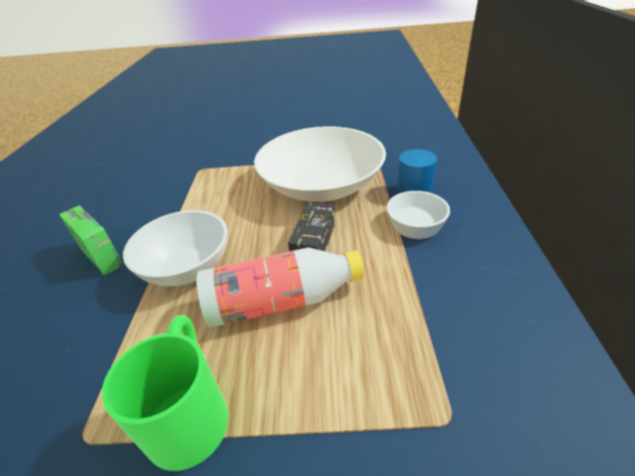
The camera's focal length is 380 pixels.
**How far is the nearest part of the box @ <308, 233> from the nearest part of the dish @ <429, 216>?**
0.07 metres.

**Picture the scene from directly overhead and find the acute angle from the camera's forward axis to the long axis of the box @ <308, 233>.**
18°.

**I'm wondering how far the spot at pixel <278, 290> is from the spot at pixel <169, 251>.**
0.18 metres.

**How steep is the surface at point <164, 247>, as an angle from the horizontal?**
46°.

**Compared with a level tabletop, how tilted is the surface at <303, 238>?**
0°.

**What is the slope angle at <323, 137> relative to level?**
60°.

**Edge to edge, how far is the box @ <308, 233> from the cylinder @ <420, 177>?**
0.11 metres.

